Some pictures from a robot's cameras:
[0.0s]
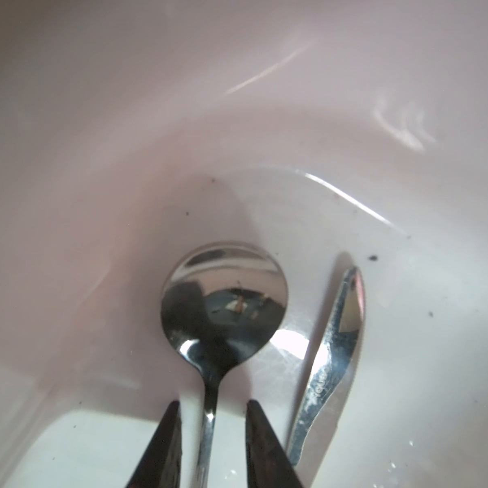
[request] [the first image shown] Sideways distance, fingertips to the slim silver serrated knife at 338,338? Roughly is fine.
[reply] Right 4 centimetres
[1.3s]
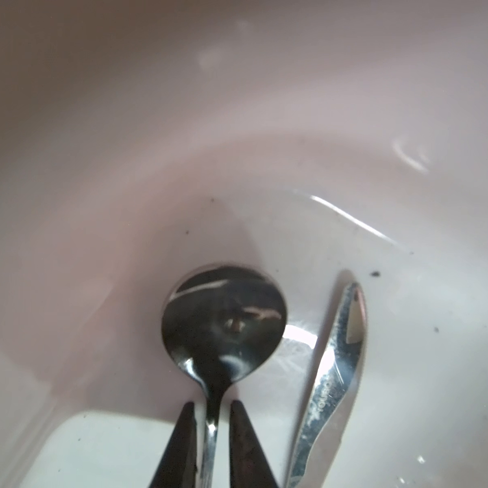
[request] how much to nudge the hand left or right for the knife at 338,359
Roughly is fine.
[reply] Right 4 centimetres
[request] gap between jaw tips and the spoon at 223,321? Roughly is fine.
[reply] 3 centimetres
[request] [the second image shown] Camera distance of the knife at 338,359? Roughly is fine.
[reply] 9 centimetres
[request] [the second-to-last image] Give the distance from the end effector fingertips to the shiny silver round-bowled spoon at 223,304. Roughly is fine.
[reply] 4 centimetres
